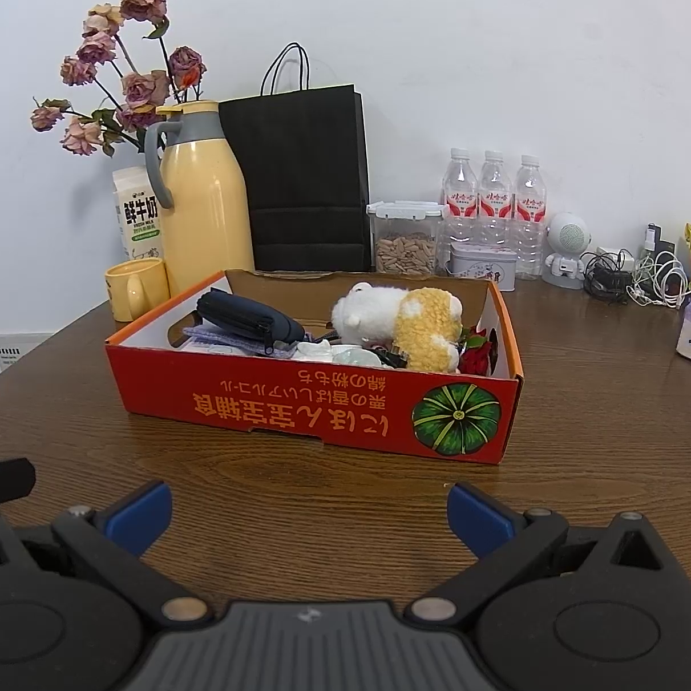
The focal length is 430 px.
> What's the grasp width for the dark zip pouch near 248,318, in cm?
To fit around the dark zip pouch near 248,318, the fingers should spread 3.3 cm.
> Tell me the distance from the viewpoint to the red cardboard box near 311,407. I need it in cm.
The camera sees the red cardboard box near 311,407 at a depth of 30.2 cm.
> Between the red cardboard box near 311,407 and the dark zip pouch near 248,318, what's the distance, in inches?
The dark zip pouch near 248,318 lies at a distance from the red cardboard box near 311,407 of about 3.7 in.
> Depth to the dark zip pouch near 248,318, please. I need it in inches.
The estimated depth of the dark zip pouch near 248,318 from the camera is 13.4 in.
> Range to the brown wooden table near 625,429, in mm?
Relative to the camera, the brown wooden table near 625,429 sits at a depth of 298 mm.
